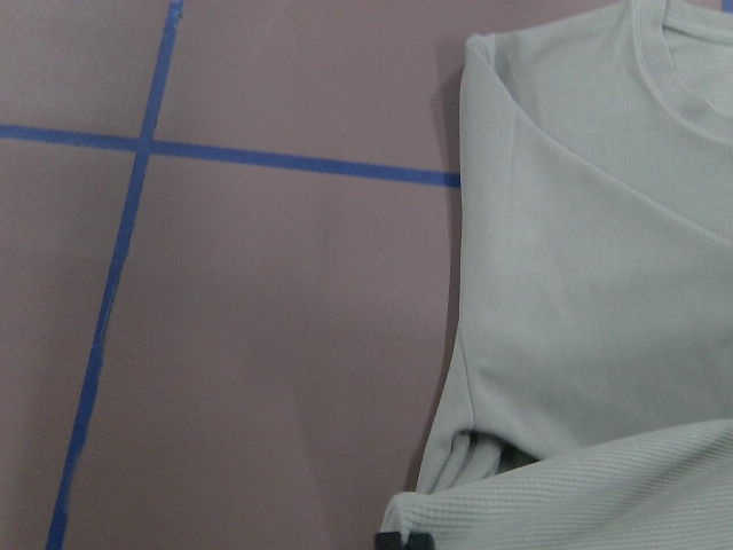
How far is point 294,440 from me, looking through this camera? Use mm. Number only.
324
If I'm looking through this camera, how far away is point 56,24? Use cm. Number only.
39.1
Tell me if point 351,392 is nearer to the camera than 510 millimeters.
yes
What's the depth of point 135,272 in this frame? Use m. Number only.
0.349
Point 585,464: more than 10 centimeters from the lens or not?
yes
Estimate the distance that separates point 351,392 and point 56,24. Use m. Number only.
0.344
